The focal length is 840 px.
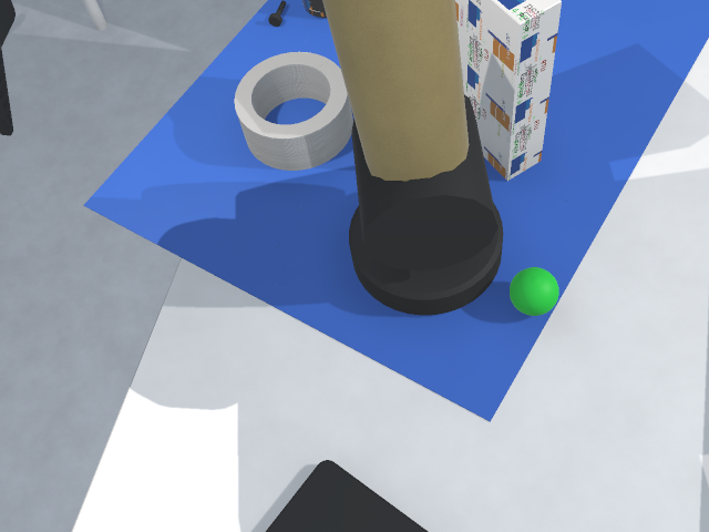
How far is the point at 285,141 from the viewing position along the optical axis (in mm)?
767

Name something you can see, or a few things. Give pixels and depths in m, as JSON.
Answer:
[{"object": "ball", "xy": [534, 292], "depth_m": 0.668}, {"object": "box", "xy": [509, 75], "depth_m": 0.663}]

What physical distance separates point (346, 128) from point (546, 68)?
0.685 feet

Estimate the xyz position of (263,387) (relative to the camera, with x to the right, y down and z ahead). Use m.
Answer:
(-0.076, 0.100, 0.692)

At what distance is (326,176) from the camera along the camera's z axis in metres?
0.796

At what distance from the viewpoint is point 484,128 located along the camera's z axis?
0.752 metres

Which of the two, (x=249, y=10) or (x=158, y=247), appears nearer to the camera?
(x=158, y=247)

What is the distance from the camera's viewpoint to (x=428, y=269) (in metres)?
0.691

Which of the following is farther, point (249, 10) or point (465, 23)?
point (249, 10)

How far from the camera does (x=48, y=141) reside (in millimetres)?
1775

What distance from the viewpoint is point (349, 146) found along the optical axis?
81.2 cm

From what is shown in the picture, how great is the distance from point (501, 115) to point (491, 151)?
0.059 meters

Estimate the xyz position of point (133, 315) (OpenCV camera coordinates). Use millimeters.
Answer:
(-405, 90, 1530)

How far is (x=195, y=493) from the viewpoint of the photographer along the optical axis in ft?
2.138

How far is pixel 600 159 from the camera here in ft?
2.534

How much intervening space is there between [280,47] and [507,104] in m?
0.305

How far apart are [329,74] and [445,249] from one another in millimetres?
250
